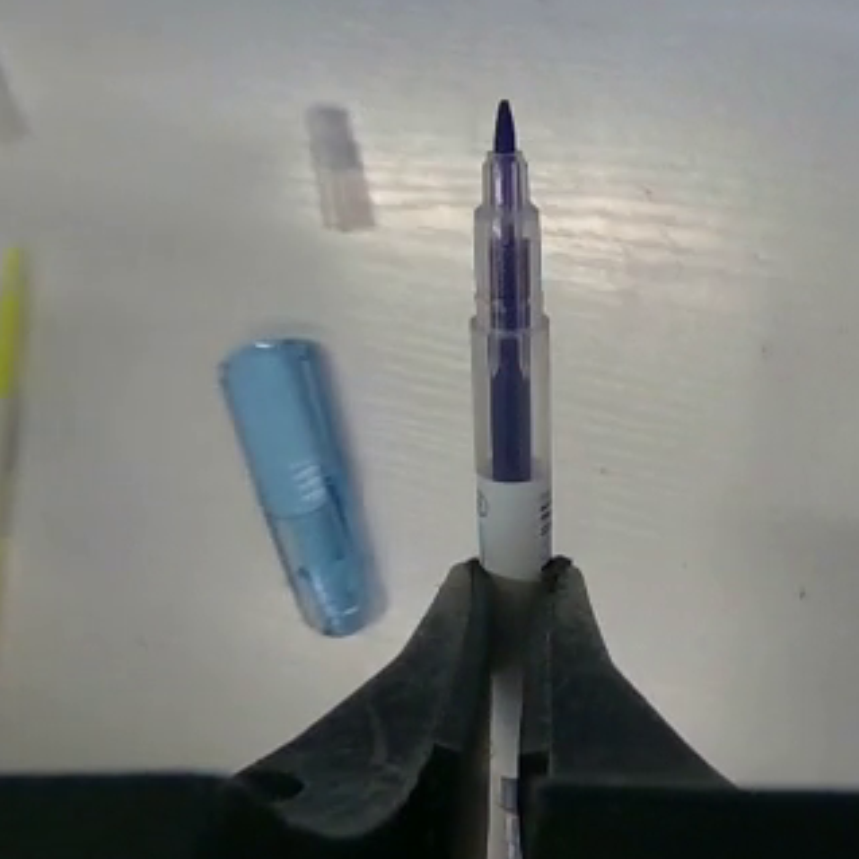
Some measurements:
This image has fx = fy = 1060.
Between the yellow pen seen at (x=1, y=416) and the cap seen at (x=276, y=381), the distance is 10.6 cm.
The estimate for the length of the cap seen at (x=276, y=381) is 8.3 cm.
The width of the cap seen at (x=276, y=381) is 2.5 cm.
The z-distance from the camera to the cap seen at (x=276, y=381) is 28.8 cm.
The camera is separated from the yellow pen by 32.8 cm.
